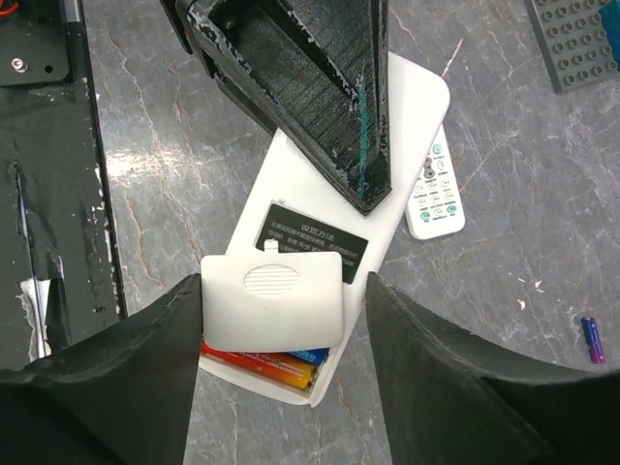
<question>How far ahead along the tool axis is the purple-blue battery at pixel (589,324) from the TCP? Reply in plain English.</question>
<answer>About 101 mm, forward only.</answer>
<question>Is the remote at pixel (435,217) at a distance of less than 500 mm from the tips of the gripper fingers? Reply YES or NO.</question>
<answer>YES</answer>
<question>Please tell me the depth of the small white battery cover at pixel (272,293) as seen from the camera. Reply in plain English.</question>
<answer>It's about 143 mm away.</answer>
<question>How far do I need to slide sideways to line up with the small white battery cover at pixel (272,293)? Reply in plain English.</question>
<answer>My estimate is 4 mm left.</answer>
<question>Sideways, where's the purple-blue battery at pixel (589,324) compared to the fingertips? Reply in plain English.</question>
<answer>286 mm right, roughly.</answer>
